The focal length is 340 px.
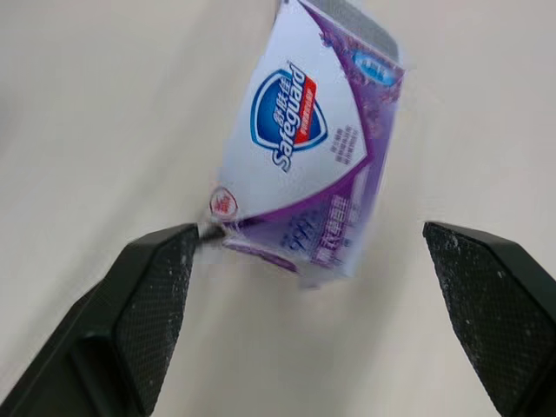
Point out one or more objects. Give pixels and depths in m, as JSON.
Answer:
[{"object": "soap pack", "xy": [313, 148], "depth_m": 0.116}]

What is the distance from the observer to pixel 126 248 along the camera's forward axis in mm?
74

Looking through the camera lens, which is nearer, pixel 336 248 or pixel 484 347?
pixel 484 347

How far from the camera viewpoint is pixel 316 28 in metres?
0.13

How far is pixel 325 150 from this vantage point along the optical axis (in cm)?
11.8

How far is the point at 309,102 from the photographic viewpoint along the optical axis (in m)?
0.12

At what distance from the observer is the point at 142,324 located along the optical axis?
2.56 inches

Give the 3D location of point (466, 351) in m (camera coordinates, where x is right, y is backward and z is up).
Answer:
(0.046, -0.084, -0.035)

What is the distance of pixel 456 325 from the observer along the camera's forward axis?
8.9cm

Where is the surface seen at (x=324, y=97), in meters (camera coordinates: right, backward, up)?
(0.015, -0.118, 0.039)

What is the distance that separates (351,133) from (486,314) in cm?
7.3

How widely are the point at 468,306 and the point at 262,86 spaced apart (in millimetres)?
89

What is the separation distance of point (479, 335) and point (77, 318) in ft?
0.28

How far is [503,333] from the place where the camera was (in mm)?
69

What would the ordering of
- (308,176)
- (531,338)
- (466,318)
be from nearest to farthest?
(531,338), (466,318), (308,176)

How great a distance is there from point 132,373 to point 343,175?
0.290 ft

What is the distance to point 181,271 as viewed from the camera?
8.9cm

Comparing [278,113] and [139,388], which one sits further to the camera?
[278,113]
